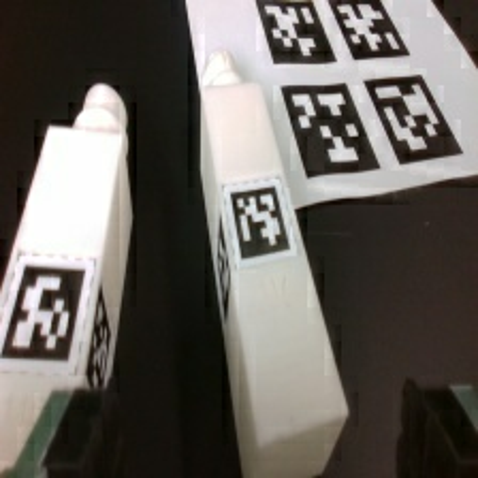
Need depth of the square tag at x=259, y=222 from the camera. Round it.
Answer: 14cm
Before I pick it up, is the square tag at x=259, y=222 wider than 1cm? Reply YES or NO.
Answer: YES
